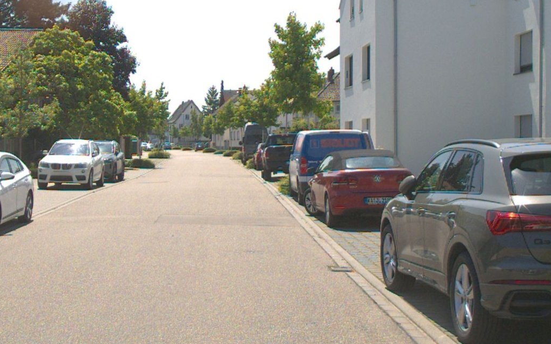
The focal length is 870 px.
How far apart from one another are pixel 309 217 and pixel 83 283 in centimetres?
954

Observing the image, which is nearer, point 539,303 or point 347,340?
point 539,303

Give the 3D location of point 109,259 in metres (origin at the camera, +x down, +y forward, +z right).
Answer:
(1.17, 12.04, -2.33)

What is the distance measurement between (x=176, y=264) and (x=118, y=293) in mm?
2329

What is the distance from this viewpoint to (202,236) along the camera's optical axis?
15152 millimetres

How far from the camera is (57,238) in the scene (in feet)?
48.8

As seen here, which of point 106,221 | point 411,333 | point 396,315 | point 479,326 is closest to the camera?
point 479,326

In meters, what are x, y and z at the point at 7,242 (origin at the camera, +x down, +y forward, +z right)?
(1.15, 14.27, -4.50)

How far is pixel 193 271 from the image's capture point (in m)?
11.0

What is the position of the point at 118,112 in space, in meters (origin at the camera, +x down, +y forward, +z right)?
(-3.38, 50.84, -9.35)

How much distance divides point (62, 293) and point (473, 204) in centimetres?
451

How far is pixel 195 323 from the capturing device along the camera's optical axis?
7.82m

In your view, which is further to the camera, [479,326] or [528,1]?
[528,1]

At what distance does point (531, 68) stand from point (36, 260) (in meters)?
24.6

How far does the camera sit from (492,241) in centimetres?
675

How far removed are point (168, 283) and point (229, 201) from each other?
1360 cm

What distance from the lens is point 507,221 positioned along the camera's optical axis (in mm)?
6615

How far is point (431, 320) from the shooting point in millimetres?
8194

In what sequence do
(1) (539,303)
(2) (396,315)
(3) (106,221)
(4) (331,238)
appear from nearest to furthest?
1. (1) (539,303)
2. (2) (396,315)
3. (4) (331,238)
4. (3) (106,221)

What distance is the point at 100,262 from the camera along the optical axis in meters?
11.8

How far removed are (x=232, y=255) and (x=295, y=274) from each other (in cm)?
185

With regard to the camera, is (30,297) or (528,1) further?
(528,1)

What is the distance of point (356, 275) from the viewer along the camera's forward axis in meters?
11.1
